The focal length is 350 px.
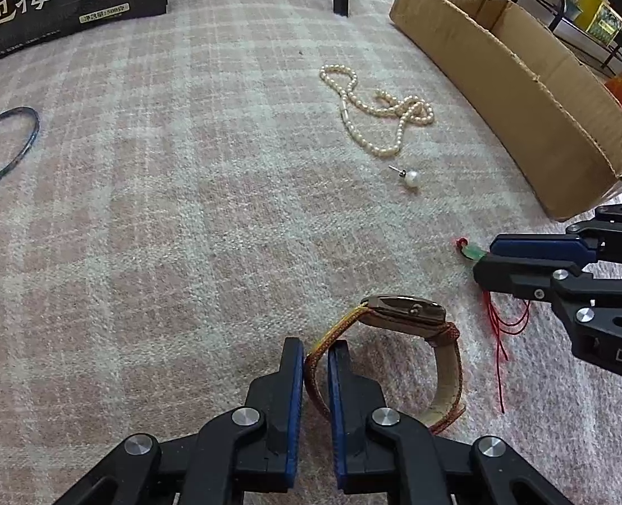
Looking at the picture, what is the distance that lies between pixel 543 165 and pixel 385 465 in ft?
0.704

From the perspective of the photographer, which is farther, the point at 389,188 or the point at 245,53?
the point at 245,53

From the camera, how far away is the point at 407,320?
0.378ft

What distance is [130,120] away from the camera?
0.553 feet

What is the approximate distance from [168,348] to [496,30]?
1.504ft

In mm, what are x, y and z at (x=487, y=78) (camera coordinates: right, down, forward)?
(127, -127, 204)

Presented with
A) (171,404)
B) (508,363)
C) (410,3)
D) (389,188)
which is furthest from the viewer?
(410,3)

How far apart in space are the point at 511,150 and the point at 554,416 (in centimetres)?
18.0

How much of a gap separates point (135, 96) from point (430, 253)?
19.4 cm

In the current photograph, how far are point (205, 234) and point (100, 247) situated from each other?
49mm

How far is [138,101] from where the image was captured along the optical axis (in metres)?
0.176

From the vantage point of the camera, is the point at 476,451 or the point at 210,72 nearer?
the point at 476,451

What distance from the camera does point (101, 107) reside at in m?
0.170

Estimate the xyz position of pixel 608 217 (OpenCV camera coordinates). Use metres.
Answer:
(0.157, -0.020, 0.132)

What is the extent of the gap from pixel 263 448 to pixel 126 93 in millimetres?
209

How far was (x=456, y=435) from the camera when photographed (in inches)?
4.99

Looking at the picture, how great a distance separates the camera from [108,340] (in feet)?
0.391

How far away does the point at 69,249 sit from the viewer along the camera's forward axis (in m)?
0.131

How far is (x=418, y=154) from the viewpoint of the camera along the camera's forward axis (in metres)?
0.193

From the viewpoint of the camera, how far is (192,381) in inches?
4.72

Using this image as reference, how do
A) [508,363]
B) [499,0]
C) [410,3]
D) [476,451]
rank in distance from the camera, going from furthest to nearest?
[499,0], [410,3], [508,363], [476,451]

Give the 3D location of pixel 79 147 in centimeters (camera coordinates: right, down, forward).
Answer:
(-12.8, -5.9, 15.4)

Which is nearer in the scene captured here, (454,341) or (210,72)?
(454,341)
